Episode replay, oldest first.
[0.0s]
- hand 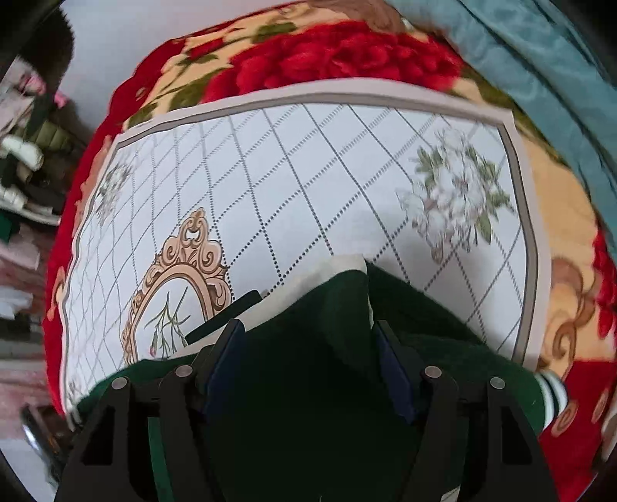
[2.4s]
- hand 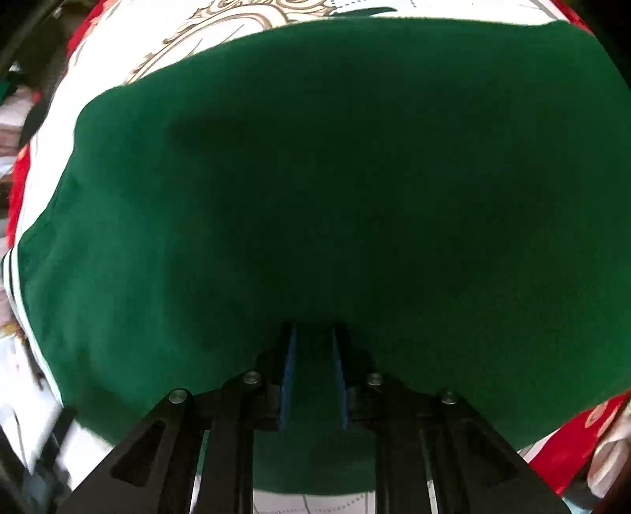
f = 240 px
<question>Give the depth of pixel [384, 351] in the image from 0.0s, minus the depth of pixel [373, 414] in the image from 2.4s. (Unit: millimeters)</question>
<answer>31</answer>
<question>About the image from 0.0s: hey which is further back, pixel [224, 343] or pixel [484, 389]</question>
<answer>pixel [224, 343]</answer>
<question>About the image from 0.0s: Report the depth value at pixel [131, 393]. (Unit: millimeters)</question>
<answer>52</answer>
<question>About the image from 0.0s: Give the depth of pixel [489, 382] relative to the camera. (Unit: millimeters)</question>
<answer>54</answer>
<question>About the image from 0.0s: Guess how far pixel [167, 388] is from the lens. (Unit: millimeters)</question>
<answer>56</answer>
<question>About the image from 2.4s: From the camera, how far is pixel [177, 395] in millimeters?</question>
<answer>59</answer>
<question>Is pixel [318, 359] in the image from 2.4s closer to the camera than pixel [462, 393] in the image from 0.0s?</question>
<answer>nope</answer>
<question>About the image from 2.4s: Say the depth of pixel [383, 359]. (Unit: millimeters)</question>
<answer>109</answer>
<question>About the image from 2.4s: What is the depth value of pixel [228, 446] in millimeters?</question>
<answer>42</answer>
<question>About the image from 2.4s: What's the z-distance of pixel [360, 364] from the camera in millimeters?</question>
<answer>85</answer>
